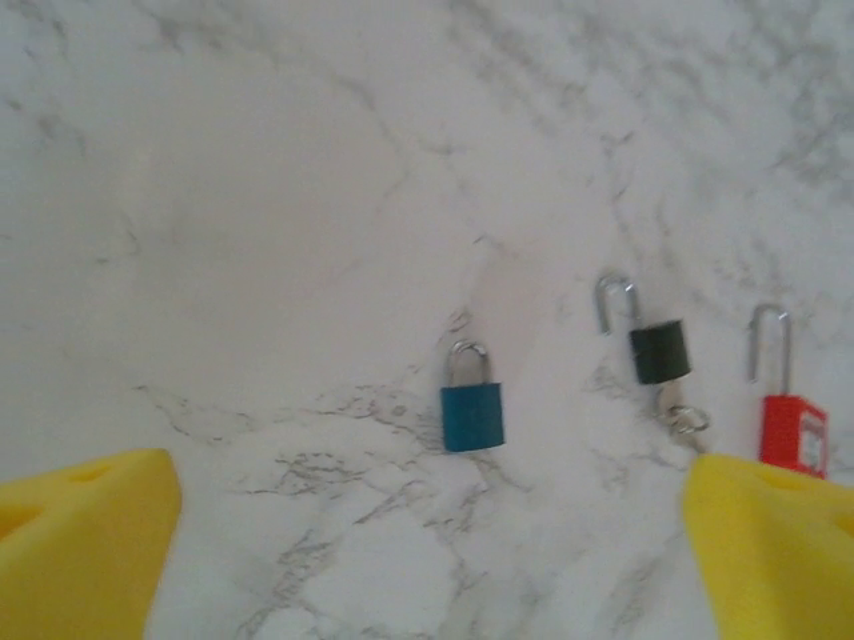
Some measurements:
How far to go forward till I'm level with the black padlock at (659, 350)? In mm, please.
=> 151 mm
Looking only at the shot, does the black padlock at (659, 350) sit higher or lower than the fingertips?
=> higher
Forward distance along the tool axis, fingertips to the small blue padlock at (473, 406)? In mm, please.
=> 88 mm
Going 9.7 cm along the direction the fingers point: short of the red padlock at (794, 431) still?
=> yes
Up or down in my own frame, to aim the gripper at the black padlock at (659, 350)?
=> down
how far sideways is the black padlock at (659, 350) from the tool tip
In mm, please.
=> 113 mm right
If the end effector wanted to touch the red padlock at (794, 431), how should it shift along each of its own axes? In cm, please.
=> 21.5 cm right; 13.7 cm down; 17.0 cm forward
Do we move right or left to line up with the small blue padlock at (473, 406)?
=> right
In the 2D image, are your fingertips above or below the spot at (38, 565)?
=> above
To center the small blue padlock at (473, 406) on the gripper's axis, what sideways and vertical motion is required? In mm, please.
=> 15 mm right; 54 mm down
